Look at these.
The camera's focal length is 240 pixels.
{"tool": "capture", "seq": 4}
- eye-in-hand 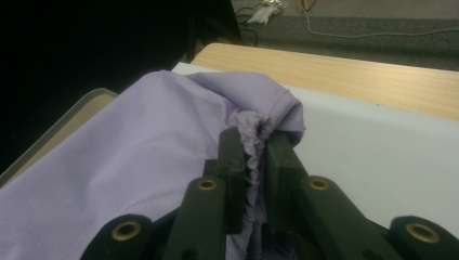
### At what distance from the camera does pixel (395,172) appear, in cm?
25.3 centimetres

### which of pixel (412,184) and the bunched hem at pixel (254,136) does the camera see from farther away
Pixel (412,184)

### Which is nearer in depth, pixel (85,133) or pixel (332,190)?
Pixel (332,190)

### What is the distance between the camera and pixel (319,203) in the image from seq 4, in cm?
6.1 centimetres

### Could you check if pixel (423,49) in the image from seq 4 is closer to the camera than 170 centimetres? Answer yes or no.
Yes

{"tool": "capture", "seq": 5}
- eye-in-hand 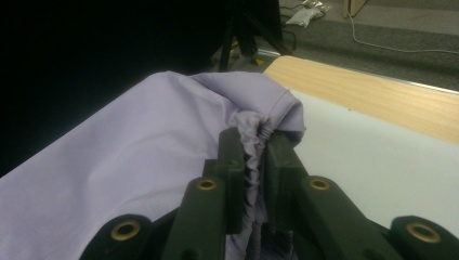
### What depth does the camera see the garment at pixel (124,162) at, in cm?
17.2 centimetres

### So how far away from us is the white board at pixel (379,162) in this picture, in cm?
29.9 centimetres

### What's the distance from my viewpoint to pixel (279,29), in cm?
138.3 centimetres

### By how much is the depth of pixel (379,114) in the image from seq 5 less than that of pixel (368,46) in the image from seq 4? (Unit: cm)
90.7 centimetres

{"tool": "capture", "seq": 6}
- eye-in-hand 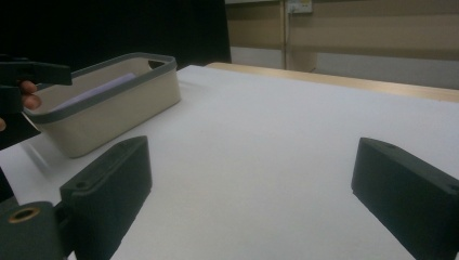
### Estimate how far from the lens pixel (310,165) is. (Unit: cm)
29.7 centimetres

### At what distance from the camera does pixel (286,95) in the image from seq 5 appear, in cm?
10.2 centimetres

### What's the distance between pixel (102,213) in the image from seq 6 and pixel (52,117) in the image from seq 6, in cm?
35.2 centimetres

